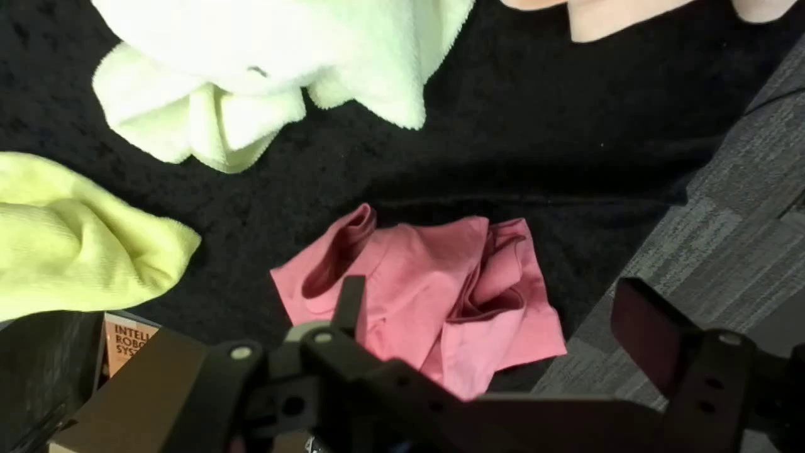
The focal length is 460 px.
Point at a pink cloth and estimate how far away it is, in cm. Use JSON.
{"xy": [462, 318], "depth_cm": 30.2}
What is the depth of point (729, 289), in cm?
130.5
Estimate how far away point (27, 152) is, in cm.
34.4
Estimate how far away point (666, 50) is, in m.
0.247
